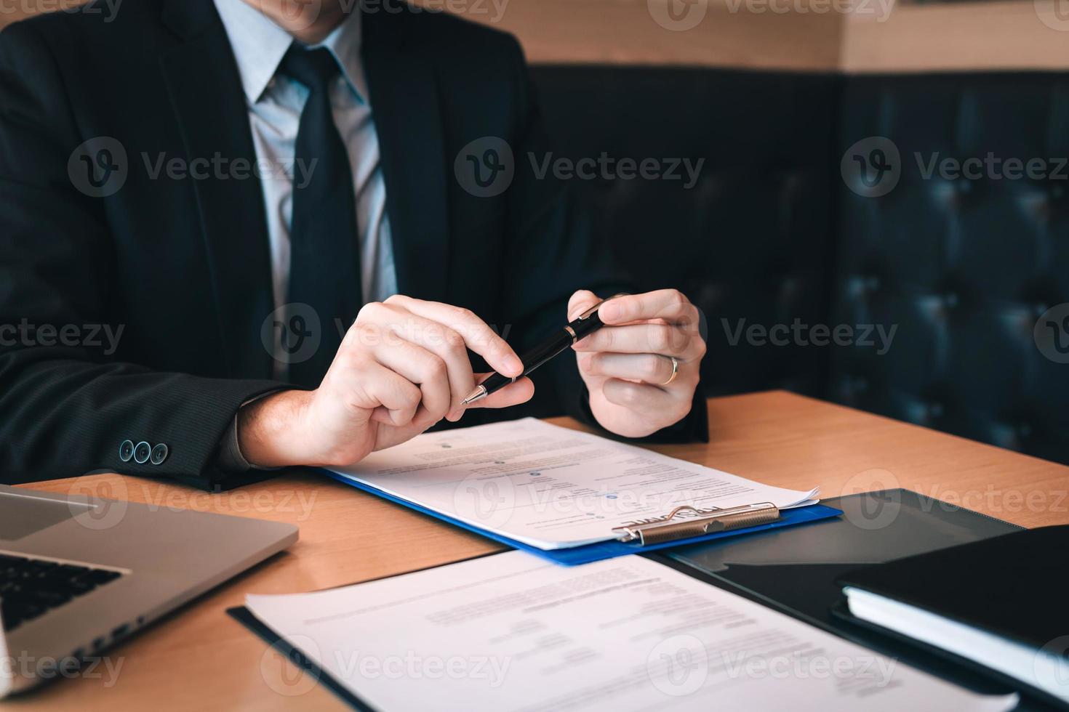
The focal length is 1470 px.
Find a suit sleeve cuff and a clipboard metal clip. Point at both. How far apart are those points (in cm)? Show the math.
Suit sleeve cuff: pixel (234, 447), depth ~ 101.7 cm
Clipboard metal clip: pixel (698, 523), depth ~ 91.0 cm
Gap in the image plane ~ 31.2 cm
Depth gap = 101.7 - 91.0 = 10.7 cm
Straight-line distance = sqrt(gap in the image plane**2 + depth gap**2) = sqrt(31.2**2 + 10.7**2) = 33.0 cm
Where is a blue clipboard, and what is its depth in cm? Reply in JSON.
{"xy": [604, 546], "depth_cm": 89.1}
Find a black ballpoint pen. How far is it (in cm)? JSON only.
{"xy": [543, 352], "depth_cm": 100.9}
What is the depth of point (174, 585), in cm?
80.8
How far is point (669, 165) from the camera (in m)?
1.782
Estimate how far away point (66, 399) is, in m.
1.071
